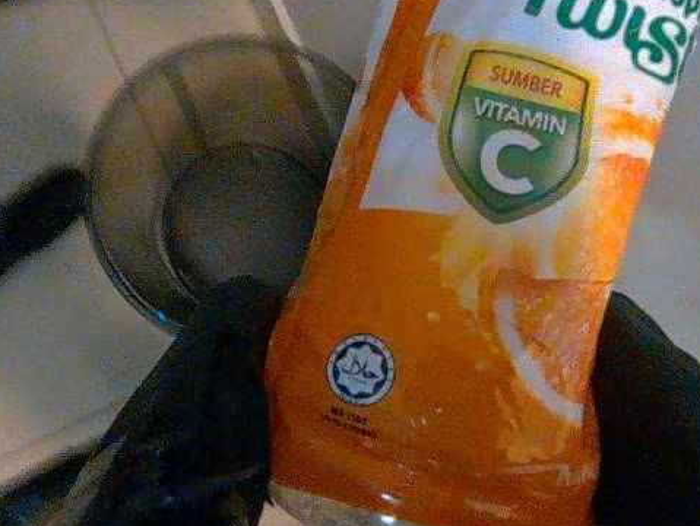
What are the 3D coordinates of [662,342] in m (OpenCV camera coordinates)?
(0.038, 0.010, 0.072)

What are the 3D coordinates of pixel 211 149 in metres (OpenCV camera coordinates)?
(-0.141, -0.116, 0.612)

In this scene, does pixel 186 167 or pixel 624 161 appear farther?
pixel 186 167

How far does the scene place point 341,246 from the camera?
0.077m

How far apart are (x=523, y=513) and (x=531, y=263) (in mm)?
28

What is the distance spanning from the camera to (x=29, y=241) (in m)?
0.637

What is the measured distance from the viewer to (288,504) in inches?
2.87

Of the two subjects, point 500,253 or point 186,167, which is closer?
point 500,253

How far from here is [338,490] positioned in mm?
69

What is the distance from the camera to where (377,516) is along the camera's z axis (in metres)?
0.067

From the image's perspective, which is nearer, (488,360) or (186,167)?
(488,360)

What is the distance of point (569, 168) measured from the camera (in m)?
0.070

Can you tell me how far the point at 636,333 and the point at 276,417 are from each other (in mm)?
46

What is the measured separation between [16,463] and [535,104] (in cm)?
73.8

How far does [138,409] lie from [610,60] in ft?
0.226

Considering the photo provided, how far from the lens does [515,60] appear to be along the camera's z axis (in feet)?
0.228

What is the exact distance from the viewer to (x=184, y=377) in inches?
2.79

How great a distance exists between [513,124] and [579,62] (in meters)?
0.011

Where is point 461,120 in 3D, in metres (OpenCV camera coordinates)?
(0.013, -0.017, 0.071)

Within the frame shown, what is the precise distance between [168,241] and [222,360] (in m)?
0.551

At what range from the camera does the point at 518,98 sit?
0.070 meters
